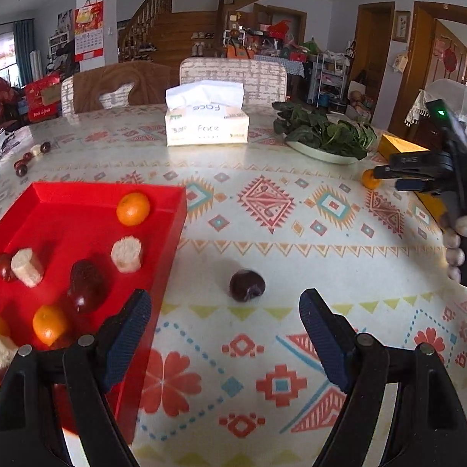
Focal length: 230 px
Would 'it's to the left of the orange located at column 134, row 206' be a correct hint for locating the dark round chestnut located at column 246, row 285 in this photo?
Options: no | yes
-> no
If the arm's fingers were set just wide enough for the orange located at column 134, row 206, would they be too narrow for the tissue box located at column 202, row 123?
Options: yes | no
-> yes
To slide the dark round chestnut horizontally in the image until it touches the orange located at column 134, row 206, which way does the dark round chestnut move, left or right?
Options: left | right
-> left
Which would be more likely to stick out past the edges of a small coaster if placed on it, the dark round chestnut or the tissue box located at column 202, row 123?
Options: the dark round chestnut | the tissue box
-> the tissue box
